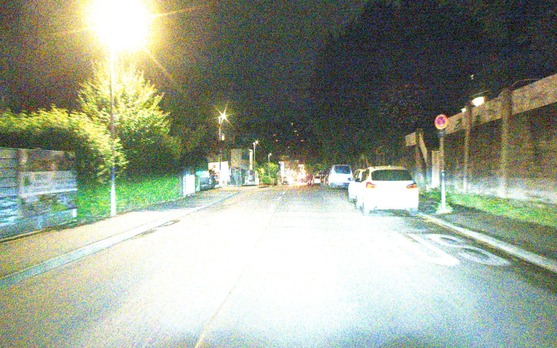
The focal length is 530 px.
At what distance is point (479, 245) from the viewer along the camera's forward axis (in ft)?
33.4

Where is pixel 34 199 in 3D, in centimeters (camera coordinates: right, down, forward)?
(-571, 56, 1252)

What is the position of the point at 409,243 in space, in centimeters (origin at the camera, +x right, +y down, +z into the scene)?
(262, 131, 1039)

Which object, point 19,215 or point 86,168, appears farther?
point 86,168

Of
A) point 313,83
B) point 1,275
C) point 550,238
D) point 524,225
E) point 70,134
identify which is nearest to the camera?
point 1,275

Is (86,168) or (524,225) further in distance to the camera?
(86,168)

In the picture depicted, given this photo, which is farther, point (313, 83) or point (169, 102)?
point (313, 83)

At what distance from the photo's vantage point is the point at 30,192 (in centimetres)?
1226

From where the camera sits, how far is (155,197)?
22.0 meters

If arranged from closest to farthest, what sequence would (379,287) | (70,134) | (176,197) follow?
(379,287)
(70,134)
(176,197)

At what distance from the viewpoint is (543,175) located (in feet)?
41.5

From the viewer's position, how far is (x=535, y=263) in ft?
27.4

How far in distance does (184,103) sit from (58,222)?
615 inches

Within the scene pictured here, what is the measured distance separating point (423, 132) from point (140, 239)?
22.3m

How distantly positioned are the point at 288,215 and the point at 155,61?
14.2m

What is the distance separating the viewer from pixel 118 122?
18144mm

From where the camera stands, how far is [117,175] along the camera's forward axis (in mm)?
17489

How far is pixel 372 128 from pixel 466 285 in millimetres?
29658

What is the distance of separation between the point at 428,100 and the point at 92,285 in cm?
2690

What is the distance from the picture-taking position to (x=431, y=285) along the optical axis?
6.66 metres

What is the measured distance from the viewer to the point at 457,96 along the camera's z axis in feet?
100

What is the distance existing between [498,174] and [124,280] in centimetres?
1211

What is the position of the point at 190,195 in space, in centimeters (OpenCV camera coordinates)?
(-473, 111, 2832)
